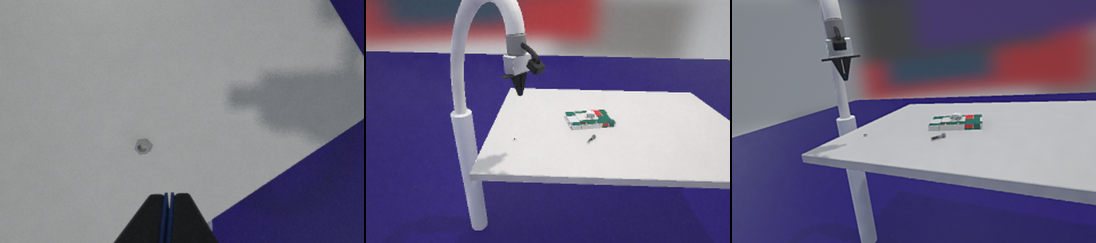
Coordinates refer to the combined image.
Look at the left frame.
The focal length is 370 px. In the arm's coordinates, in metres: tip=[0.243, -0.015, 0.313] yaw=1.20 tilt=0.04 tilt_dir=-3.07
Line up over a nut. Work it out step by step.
Nut: pixel (141, 150)
Going straight down, the gripper lands at: (189, 44)
Error right in the image ≈ -0.049 m
Error up in the image ≈ -0.094 m
Image right, in the arm's axes = (cos(yaw), sin(yaw)) = (cos(1.20), sin(1.20)) = (0.362, 0.932)
Image up, in the arm's axes = (-sin(yaw), cos(yaw)) = (-0.932, 0.362)
Move = error right × image right + error up × image up = -0.049 × (0.362, 0.932) + (-0.094) × (-0.932, 0.362) = (0.070, -0.080) m
Goal = tip + move = (0.243, -0.015) + (0.070, -0.080) = (0.313, -0.095) m
Distance to move = √(0.070² + (-0.080)²) = 0.106 m
Lined up before the move (within 0.02 m)? 0.106 ≥ 0.02, so no
